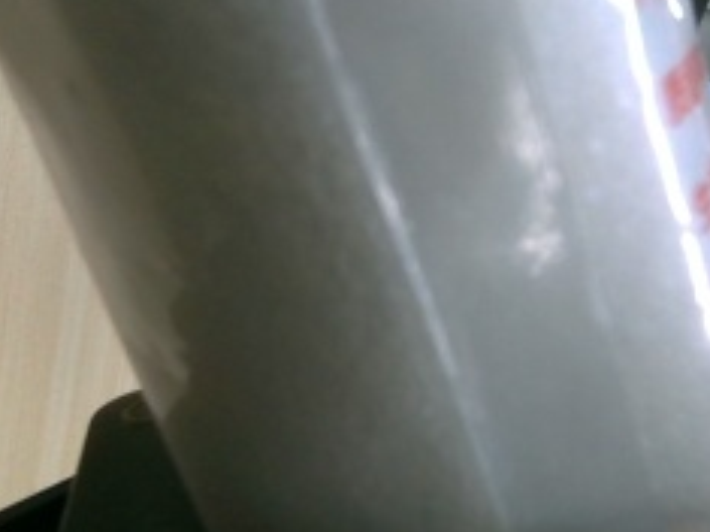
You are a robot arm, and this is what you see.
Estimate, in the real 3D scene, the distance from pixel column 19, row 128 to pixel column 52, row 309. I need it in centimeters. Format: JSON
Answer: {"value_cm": 6.4}
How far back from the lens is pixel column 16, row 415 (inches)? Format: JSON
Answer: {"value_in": 9.4}
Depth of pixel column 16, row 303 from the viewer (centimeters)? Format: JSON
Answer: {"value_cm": 22.8}
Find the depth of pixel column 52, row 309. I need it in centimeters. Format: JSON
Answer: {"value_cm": 24.3}
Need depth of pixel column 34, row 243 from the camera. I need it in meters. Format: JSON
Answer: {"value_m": 0.229}
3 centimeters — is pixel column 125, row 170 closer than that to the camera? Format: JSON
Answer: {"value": false}
